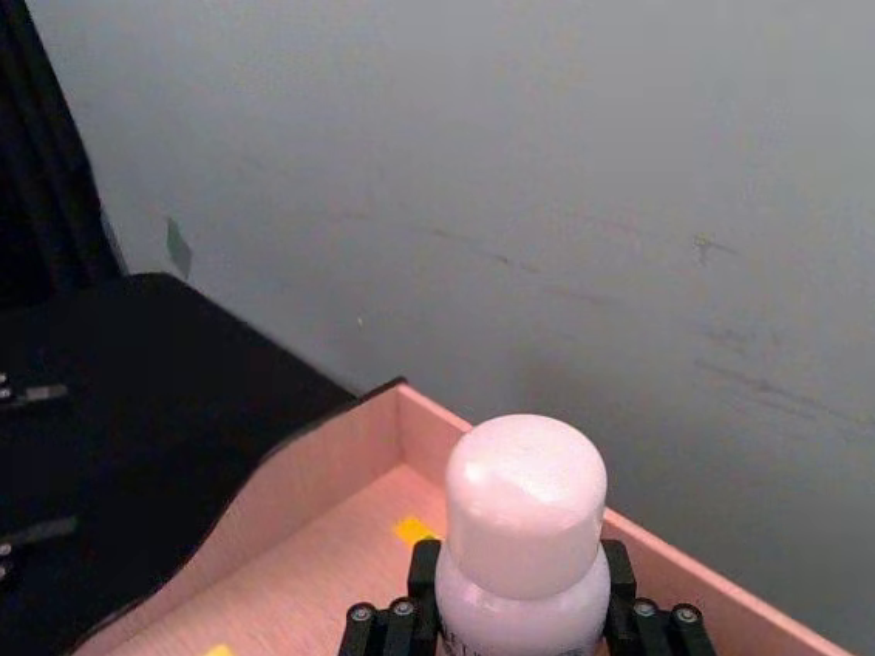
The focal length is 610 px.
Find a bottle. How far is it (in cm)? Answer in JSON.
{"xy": [523, 584], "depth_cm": 12.4}
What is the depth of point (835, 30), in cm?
20.7
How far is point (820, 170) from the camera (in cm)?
22.9
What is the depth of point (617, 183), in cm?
28.9
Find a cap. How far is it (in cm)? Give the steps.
Location: (527, 480)
Edges: (526, 415), (526, 597)
Size in pixels = 597 - 415 = 182 px
Physical size ≈ 3.9 cm
Depth = focal length × physical size / size in pixels = 610 × 3.9 / 182 = 13.1 cm
